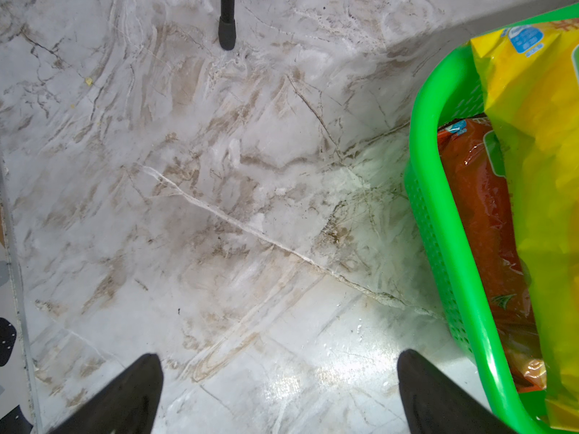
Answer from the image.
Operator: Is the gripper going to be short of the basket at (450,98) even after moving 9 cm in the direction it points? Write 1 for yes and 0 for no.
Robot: 1
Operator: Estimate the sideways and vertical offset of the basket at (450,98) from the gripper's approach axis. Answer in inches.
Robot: Right 4.6 in; up 3.4 in
